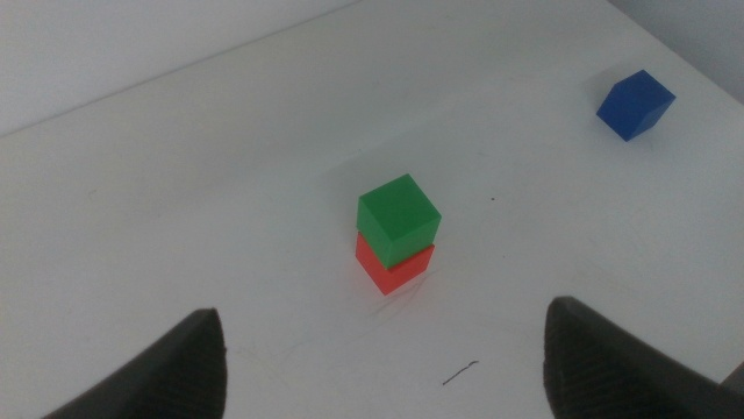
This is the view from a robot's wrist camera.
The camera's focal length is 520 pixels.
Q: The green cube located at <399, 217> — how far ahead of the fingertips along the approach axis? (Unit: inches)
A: approximately 11.3in
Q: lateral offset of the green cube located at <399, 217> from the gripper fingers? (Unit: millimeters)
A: right: 18mm
